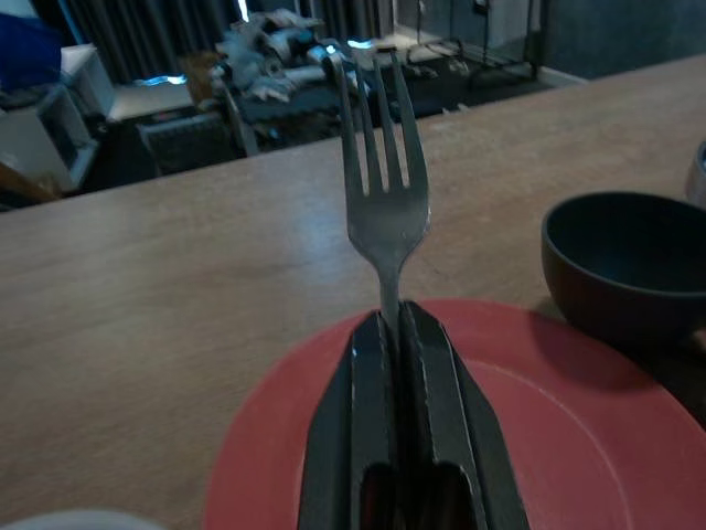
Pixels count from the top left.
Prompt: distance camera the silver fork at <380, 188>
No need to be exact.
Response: From where the picture was taken, the silver fork at <380, 188> is about 5 inches away.

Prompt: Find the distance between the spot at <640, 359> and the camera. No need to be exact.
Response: Looking through the camera, the spot at <640, 359> is about 9 inches away.

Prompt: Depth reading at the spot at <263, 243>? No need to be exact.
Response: The z-distance from the camera to the spot at <263, 243> is 14 inches.

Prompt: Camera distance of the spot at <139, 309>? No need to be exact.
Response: From the viewpoint of this photo, the spot at <139, 309> is 12 inches away.

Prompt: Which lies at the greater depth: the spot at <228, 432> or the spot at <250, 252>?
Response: Of the pair the spot at <228, 432> and the spot at <250, 252>, the one farther out is the spot at <250, 252>.

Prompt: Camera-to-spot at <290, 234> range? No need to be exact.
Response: The z-distance from the camera to the spot at <290, 234> is 15 inches.

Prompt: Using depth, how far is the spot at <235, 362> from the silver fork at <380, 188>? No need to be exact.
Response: The vector from the spot at <235, 362> to the silver fork at <380, 188> has a length of 7 inches.

